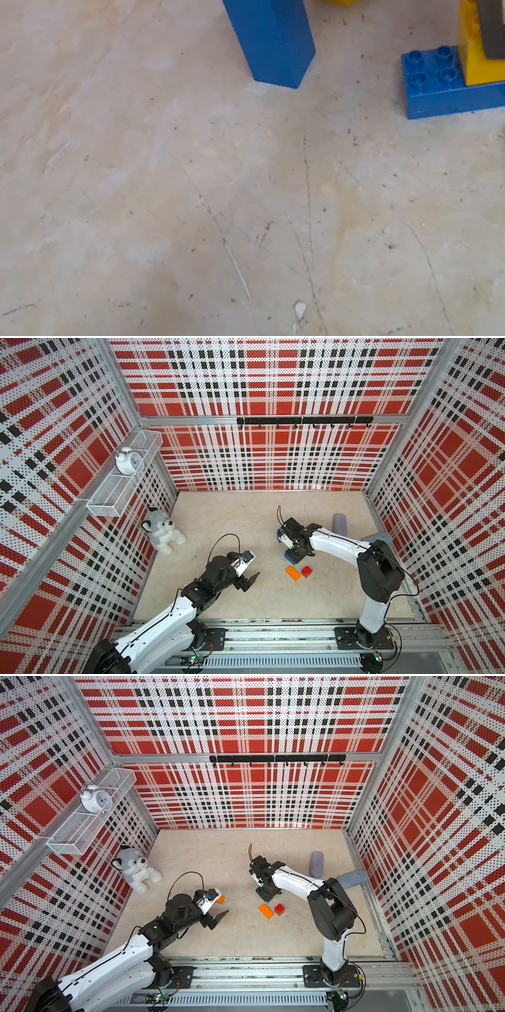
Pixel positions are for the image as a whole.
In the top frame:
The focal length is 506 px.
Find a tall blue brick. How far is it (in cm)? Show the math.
Location: (263, 17)
Edges: (231, 21), (304, 2)
Size in pixels = √((304 - 231)² + (21 - 2)²) = 75 px
Real size ≈ 4.3 cm
Depth = focal length × real size / size in pixels = 506 × 4.3 / 75 = 29.0 cm
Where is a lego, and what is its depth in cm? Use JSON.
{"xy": [434, 89], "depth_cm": 27.2}
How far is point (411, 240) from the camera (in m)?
0.249
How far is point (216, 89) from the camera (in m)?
0.329
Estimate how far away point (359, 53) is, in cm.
32.3
